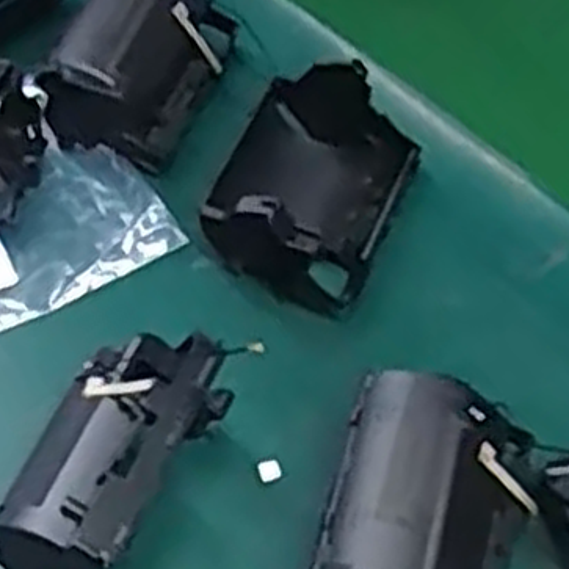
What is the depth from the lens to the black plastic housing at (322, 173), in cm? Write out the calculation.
Edge pixels: (359, 59), (241, 274)
Physical size parallel to the image plane ≈ 7.9 cm
Apparent size = √((359 - 241)² + (274 - 59)²) = 245 px
Focal length ≈ 1150 px
Distance = focal length · physical size / apparent size = 1150 · 7.9 / 245 = 37.1 cm
